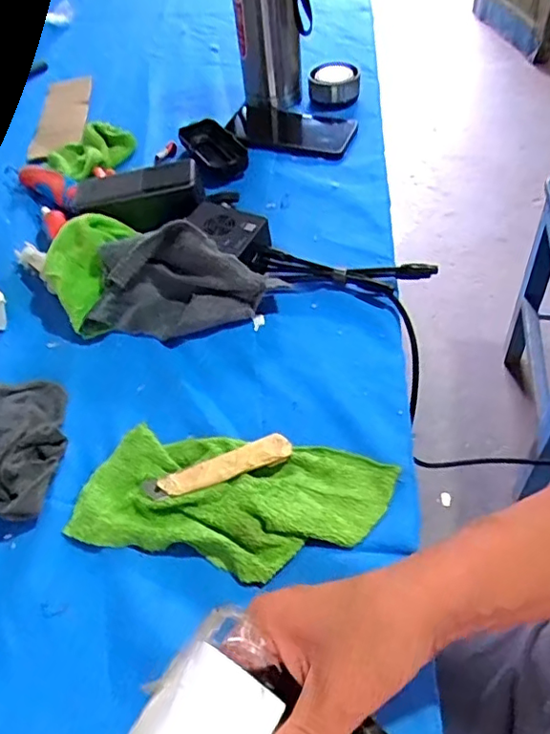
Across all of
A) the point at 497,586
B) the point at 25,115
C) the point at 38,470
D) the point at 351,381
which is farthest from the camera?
the point at 25,115

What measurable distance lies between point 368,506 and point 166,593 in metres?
0.146

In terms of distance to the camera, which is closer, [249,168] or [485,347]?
[249,168]

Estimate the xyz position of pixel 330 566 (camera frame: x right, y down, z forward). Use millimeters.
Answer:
(37, 130, 372)

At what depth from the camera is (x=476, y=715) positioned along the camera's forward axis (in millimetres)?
399

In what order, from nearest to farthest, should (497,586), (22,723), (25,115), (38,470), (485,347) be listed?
(497,586), (22,723), (38,470), (25,115), (485,347)

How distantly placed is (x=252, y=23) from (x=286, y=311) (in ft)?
1.293

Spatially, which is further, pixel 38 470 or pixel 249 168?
pixel 249 168

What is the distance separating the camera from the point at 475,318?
1.289 meters

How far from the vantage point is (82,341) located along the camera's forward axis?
509mm

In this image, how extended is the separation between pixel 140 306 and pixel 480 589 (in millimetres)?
367

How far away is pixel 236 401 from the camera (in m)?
0.460

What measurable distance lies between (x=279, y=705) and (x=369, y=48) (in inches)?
34.11

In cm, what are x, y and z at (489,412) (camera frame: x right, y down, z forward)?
(43.5, 9.2, 115.0)

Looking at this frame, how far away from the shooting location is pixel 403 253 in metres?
1.565

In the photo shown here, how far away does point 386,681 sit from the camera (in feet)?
0.826

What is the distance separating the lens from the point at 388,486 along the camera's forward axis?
40.0 cm

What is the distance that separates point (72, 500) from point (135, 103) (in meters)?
0.600

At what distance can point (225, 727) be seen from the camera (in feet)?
0.875

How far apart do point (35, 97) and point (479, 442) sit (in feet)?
3.170

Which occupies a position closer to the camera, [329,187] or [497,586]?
[497,586]

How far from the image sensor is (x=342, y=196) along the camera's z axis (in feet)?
2.015

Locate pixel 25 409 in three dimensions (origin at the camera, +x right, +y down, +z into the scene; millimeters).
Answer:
(-202, 34, 458)
